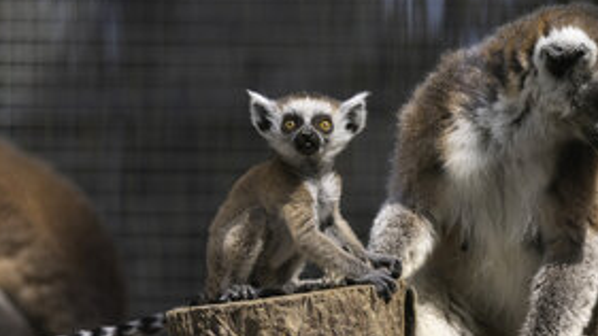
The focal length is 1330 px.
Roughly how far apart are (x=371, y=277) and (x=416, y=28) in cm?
262

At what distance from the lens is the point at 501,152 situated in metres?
3.15

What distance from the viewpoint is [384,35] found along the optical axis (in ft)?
17.1

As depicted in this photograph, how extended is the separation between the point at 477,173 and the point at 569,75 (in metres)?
0.32

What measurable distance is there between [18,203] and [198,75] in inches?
34.5

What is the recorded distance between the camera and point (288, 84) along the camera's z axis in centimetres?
526

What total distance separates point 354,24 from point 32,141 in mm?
1422

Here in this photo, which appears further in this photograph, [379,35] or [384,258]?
[379,35]

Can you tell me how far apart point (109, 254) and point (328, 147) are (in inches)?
90.1

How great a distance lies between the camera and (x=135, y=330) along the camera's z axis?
3.06 m

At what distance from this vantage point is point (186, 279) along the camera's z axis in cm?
532

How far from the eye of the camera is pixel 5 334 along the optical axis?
524 centimetres

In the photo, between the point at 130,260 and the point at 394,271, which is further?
the point at 130,260

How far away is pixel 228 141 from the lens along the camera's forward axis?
17.3ft

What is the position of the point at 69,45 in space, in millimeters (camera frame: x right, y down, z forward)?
(-906, -485, 5380)

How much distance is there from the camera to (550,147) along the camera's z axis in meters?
3.18

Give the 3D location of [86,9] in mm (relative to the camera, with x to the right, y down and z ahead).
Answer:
(-841, -630, 5386)

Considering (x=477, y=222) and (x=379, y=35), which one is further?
(x=379, y=35)

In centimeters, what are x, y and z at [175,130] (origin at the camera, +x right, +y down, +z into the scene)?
(-48, -15, 530)

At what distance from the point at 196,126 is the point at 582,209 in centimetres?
244

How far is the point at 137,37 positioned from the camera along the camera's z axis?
5.36 m
